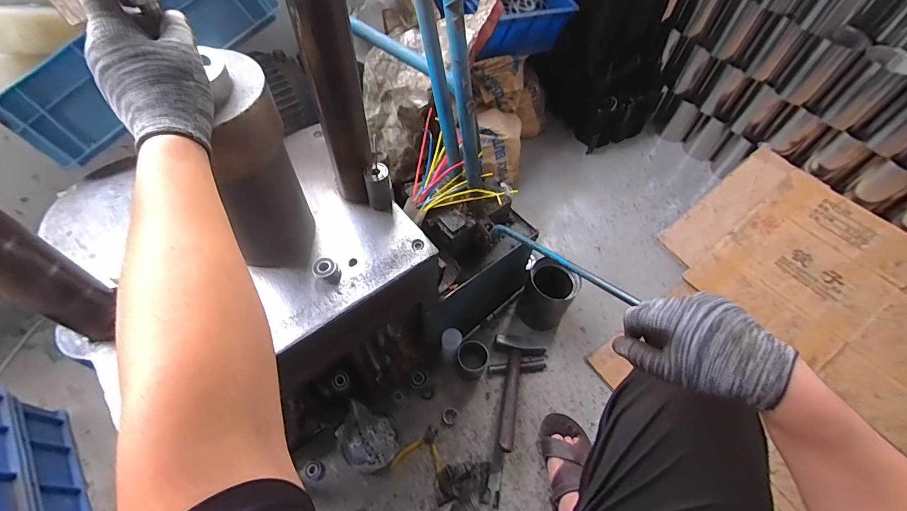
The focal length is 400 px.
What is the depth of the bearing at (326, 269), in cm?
59.5
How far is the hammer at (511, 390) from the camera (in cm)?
90.8
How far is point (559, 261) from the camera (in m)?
0.615
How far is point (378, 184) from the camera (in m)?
0.638
